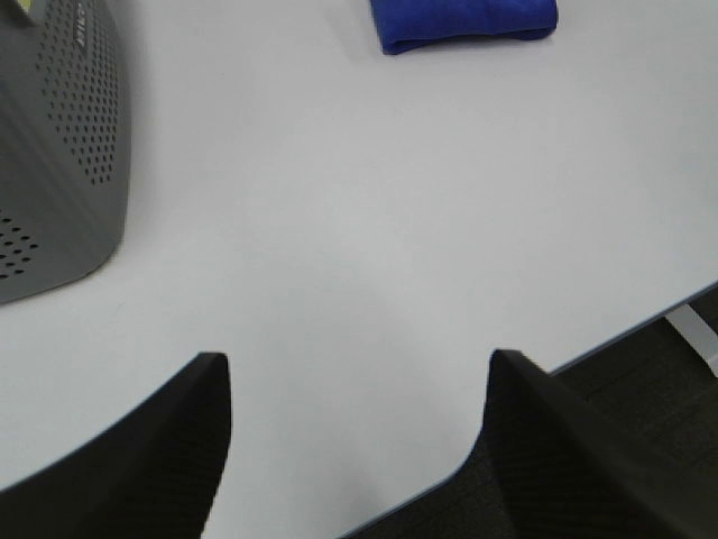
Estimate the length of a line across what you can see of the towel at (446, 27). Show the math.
Real size ≈ 16.7 cm
Edges: (376, 27), (555, 27)
Size in pixels = 555 - 376 = 179 px
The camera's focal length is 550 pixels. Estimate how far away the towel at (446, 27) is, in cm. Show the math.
Distance from the camera = focal length * real size / size in pixels = 550 * 16.7 / 179 = 51.3 cm
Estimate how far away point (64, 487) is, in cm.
7.0
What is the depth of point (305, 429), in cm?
35.0
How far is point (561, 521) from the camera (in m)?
0.08
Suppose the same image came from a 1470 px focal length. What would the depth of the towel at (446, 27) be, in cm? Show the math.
Distance from the camera = focal length * real size / size in pixels = 1470 * 16.7 / 179 = 137.1 cm
